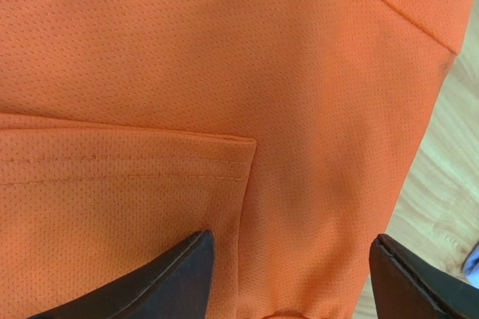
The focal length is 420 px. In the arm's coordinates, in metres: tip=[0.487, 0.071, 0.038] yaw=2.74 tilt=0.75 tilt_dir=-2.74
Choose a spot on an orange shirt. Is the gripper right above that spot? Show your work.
Orange shirt: at (134, 104)
Where the gripper would land: (267, 226)
Gap right in the image ≈ -0.042 m
Gap up in the image ≈ 0.050 m
Image right, in the arm's axes = (cos(yaw), sin(yaw)) = (cos(2.74), sin(2.74)) = (-0.920, 0.391)
Image up, in the arm's axes = (-sin(yaw), cos(yaw)) = (-0.391, -0.920)
Move = gap right × image right + gap up × image up = -0.042 × (-0.920, 0.391) + 0.050 × (-0.391, -0.920) = (0.019, -0.062) m
New position = tip + move = (0.487, 0.071) + (0.019, -0.062) = (0.506, 0.009) m
Length of the move = √(0.019² + (-0.062)²) = 0.065 m
Lined up (within 0.02 m)? 0.065 ≥ 0.02, so no
